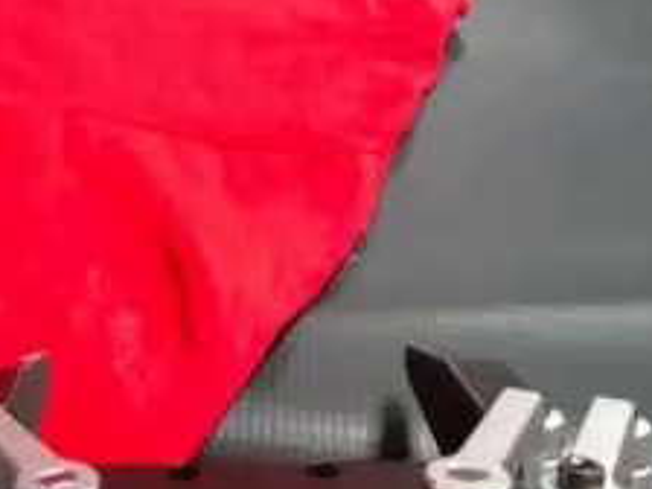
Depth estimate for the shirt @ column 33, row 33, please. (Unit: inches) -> 12.9 in
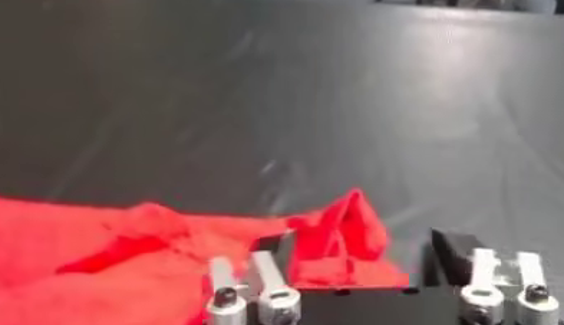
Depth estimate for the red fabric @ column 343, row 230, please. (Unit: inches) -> 9.5 in
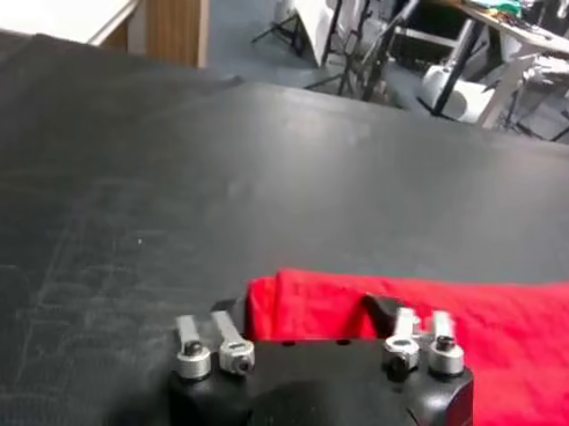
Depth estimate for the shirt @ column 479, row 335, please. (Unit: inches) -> 9.1 in
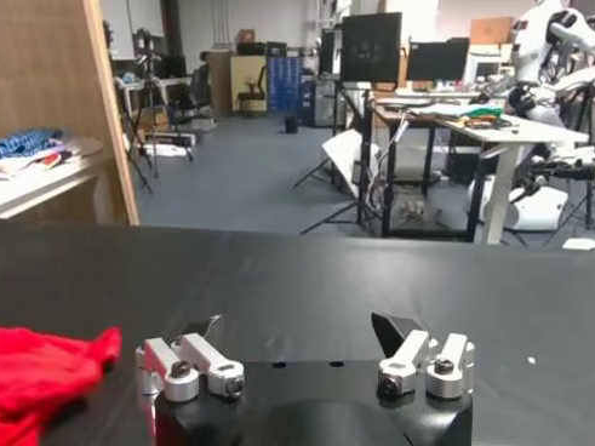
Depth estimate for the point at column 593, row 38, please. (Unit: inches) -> 81.9 in
